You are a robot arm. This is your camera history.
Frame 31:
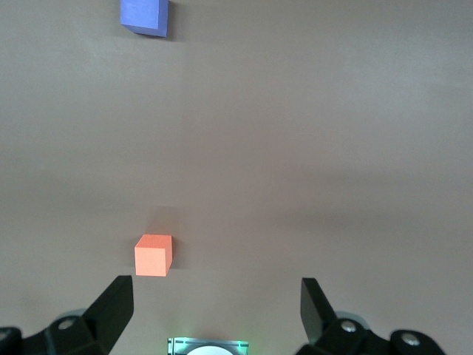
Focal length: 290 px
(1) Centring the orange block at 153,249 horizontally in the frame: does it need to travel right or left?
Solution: right
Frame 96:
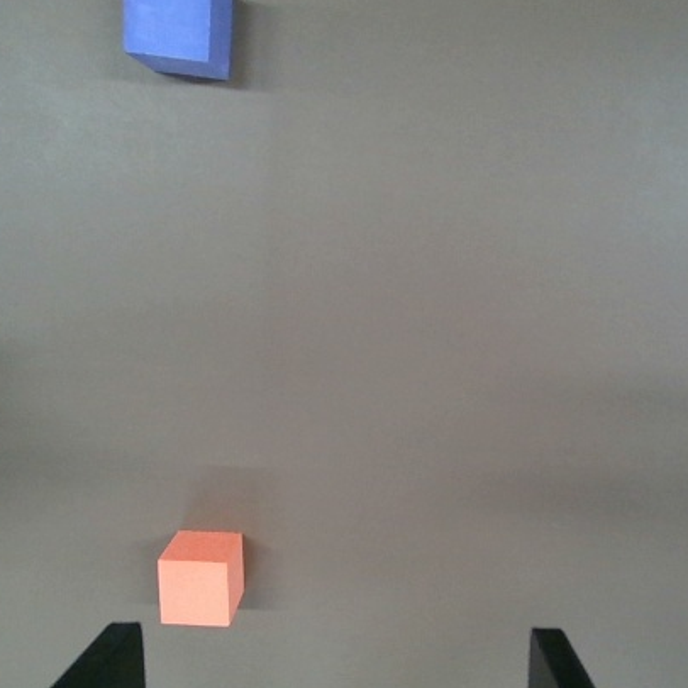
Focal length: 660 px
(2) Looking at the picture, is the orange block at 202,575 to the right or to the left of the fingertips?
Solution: left
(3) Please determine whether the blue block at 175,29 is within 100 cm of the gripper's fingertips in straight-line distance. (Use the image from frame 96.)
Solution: yes
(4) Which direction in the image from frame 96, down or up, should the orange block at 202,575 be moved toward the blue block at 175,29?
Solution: up
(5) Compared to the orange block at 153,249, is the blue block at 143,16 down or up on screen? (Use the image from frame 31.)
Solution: up
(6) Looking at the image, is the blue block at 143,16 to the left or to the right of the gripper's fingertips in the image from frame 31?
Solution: left
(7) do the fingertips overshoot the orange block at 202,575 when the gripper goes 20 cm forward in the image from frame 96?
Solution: no
